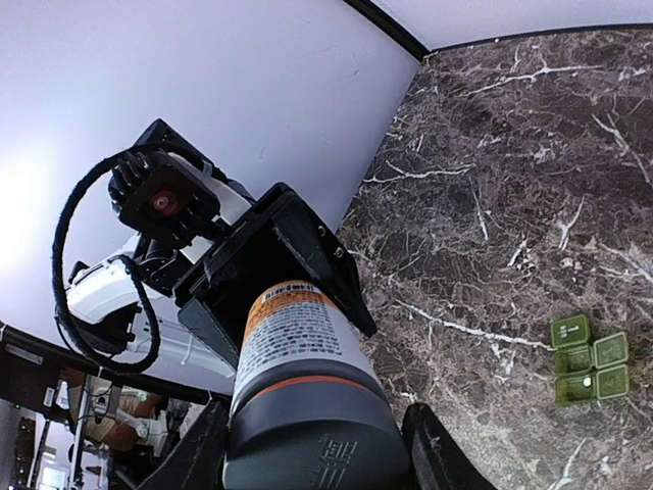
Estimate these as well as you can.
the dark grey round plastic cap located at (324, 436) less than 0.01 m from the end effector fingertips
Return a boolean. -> false
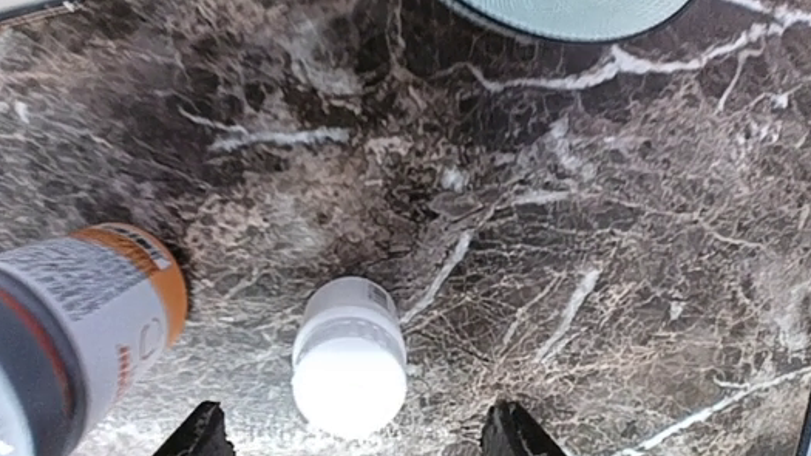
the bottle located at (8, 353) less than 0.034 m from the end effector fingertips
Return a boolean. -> false
